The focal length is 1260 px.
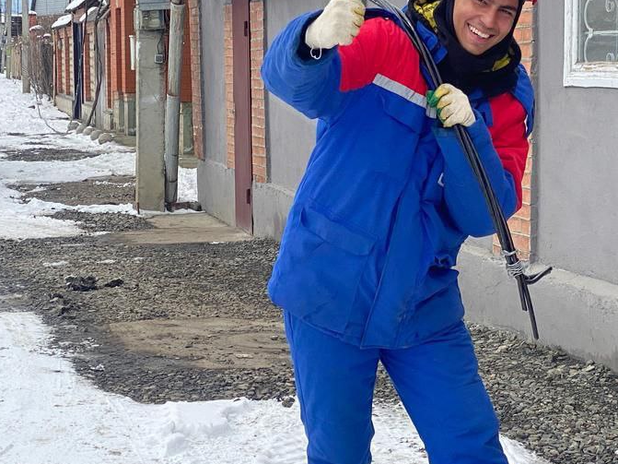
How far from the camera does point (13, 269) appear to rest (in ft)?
32.1

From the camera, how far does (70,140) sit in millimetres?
26170

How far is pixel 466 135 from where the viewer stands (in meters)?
3.12

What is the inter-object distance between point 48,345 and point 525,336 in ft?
8.81

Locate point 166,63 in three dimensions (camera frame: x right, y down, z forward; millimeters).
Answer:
(-1586, -1871, 13931)

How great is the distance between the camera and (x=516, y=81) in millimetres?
3370

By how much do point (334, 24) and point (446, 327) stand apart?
865mm

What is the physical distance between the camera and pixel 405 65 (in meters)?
3.19

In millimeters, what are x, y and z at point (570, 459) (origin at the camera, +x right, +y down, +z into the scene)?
(1040, 906, 5031)

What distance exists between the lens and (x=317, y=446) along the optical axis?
340 centimetres

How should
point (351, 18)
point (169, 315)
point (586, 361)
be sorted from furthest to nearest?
point (169, 315) > point (586, 361) > point (351, 18)

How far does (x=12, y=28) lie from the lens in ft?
234

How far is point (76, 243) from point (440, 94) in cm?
860

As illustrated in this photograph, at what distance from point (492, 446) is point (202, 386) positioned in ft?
10.1

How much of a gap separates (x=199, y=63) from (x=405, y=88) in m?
11.7

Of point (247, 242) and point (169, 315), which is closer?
point (169, 315)

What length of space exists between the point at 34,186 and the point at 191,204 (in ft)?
10.1

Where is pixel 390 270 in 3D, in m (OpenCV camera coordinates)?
(0.21, 0.10, 3.20)

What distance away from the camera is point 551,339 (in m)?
6.81

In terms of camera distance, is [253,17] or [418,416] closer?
[418,416]

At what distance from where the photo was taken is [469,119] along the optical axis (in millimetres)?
3079

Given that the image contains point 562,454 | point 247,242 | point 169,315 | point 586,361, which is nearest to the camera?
point 562,454

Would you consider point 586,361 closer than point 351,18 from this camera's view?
No
